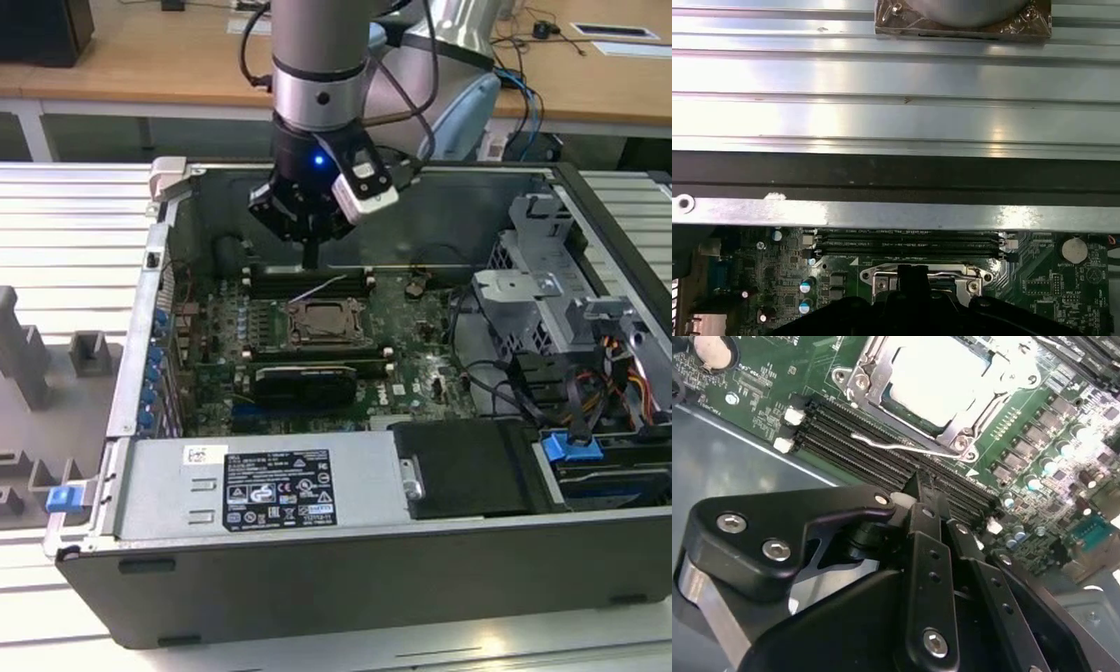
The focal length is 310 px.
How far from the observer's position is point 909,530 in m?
0.103

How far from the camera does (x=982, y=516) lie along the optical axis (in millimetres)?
221

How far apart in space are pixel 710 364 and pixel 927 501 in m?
0.149

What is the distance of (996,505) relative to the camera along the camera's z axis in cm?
21.3

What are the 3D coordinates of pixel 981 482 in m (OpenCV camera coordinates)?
(0.059, -0.015, 0.213)

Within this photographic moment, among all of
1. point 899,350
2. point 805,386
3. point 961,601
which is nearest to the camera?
point 961,601

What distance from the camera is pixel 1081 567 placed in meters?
0.216

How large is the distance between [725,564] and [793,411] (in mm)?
130

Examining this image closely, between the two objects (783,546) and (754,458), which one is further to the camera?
(754,458)

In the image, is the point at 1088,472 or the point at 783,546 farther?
the point at 1088,472

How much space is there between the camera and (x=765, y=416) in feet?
0.649

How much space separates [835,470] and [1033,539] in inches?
6.17

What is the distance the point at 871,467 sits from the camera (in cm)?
21.1

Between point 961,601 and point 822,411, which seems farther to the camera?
point 822,411

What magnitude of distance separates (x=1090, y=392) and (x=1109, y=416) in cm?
2.0

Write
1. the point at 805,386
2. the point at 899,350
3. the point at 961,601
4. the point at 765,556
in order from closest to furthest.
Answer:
the point at 765,556
the point at 961,601
the point at 899,350
the point at 805,386

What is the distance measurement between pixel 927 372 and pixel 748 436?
0.395ft

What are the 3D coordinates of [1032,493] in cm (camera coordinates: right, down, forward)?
(9.5, -0.7, 21.5)

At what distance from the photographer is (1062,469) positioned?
0.203 m

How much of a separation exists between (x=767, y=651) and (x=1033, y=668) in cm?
5.4

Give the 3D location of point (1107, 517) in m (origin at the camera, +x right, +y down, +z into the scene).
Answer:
(0.134, 0.009, 0.193)

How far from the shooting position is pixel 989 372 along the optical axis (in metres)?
0.168

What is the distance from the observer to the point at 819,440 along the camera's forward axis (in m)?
0.201
